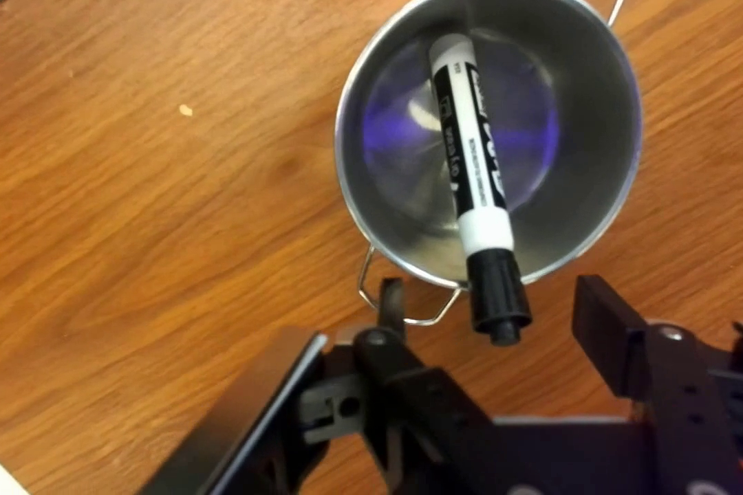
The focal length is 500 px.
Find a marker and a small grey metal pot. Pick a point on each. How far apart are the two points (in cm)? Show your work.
Marker: pixel (473, 152), depth ~ 16.7 cm
Small grey metal pot: pixel (596, 111), depth ~ 17.6 cm
Offset in the image plane ~ 4.7 cm
Depth offset = 17.6 - 16.7 = 0.9 cm
Straight-line distance = sqrt(offset in the image plane**2 + depth offset**2) = sqrt(4.7**2 + 0.9**2) = 4.8 cm
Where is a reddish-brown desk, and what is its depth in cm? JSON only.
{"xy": [140, 219], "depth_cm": 23.5}
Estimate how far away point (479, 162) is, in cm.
16.5
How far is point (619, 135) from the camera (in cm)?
16.5
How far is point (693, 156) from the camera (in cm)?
23.3
